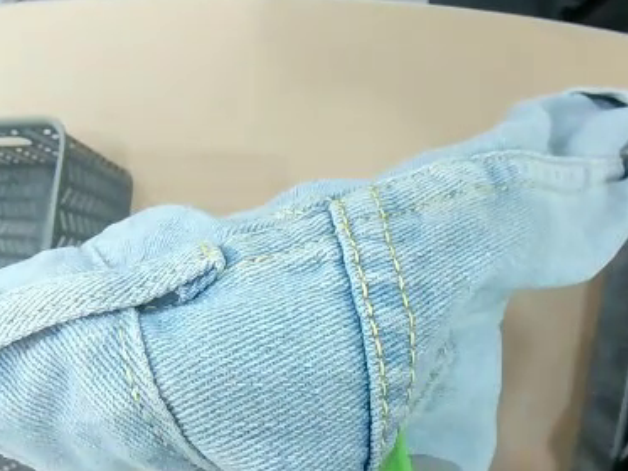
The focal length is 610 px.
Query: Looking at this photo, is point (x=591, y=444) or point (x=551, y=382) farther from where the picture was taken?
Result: point (x=551, y=382)
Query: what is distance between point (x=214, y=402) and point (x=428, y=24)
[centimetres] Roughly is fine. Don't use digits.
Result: forty-six centimetres
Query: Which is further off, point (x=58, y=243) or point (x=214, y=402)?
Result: point (x=58, y=243)
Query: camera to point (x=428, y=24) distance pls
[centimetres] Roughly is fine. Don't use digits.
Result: fifty centimetres
